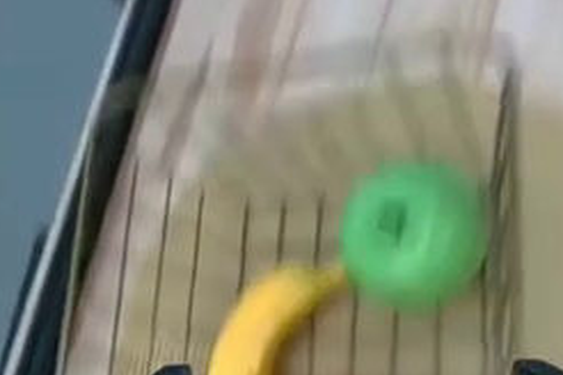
Q: To tow the green apple toward the nearer side edge of the picture, do you pull it left?
A: No.
Q: Hit the green apple sideways toward the farthest side edge of the frame. Which way is that, right or left?
A: Left.
